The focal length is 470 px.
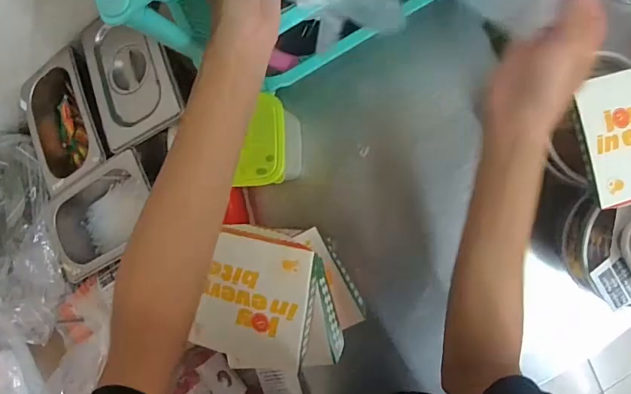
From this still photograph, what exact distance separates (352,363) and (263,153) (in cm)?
31.4

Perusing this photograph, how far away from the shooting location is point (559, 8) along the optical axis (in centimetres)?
27.1

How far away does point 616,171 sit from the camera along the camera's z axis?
1.079 ft

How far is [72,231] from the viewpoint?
55.6cm

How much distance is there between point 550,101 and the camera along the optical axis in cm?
27.0

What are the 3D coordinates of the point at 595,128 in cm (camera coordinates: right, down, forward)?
(23.2, -5.1, 33.2)

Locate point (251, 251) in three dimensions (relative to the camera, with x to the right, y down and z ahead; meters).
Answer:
(-0.053, 0.046, 0.384)

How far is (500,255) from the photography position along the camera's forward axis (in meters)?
0.309

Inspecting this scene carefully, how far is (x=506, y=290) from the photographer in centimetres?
31.6

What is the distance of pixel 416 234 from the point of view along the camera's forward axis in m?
0.549

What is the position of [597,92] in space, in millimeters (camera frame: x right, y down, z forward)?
(237, -82, 333)

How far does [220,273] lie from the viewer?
0.389 metres

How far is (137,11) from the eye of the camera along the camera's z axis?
262 millimetres
